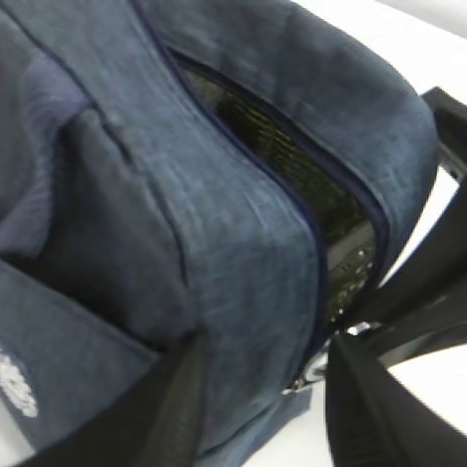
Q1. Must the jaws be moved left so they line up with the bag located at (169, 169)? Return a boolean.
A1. True

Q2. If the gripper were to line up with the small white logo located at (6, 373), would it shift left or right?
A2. Left

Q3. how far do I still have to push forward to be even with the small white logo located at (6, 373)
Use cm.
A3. Approximately 4.9 centimeters

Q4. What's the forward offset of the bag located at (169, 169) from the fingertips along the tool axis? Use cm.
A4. Approximately 1.3 centimeters

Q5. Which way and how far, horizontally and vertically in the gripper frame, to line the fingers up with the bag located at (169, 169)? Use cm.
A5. Left by 2.4 centimeters; up by 4.6 centimeters

